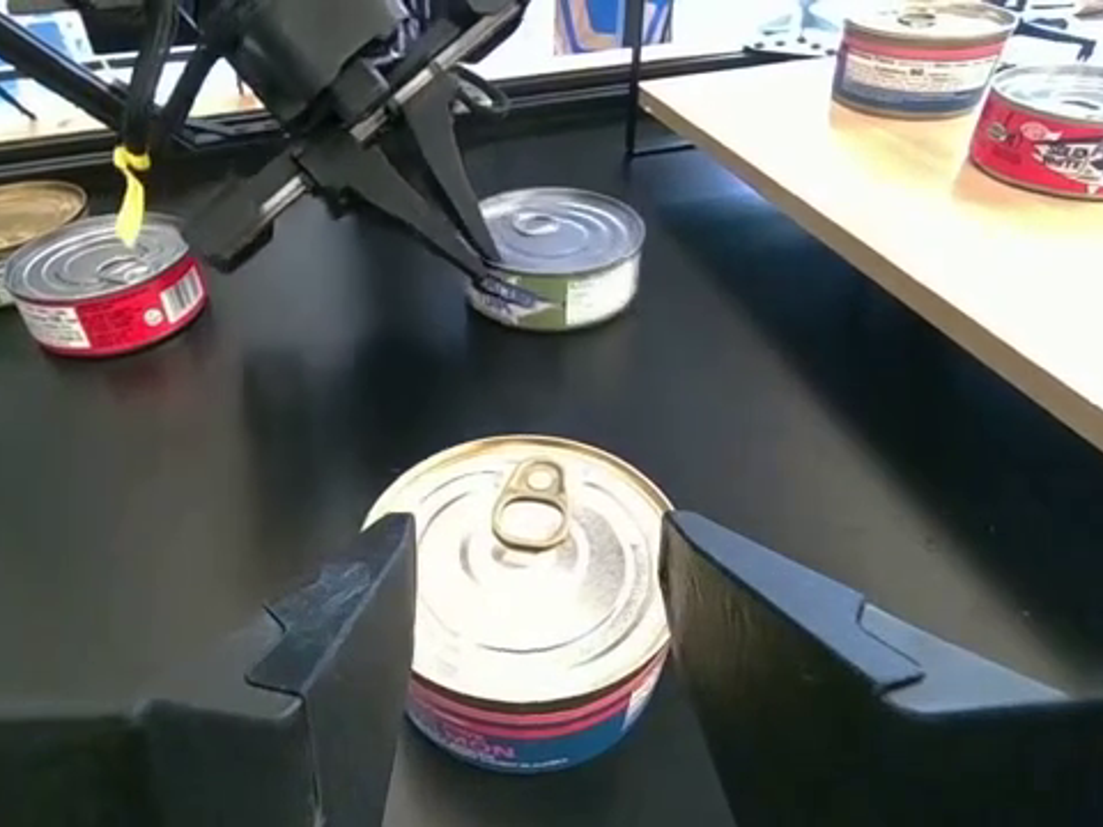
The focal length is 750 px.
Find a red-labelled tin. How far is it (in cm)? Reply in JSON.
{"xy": [1085, 129], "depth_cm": 30.4}
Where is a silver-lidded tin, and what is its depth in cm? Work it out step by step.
Location: (568, 233)
Edges: (500, 252), (636, 271)
Size in the image = √((636 - 500)² + (271 - 252)²) = 137 px
Physical size ≈ 6.2 cm
Depth = focal length × physical size / size in the image = 750 × 6.2 / 137 = 33.9 cm
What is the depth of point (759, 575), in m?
0.083
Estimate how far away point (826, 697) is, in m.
0.065
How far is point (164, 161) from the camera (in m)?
0.491
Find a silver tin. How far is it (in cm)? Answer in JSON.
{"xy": [74, 267], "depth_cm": 33.7}
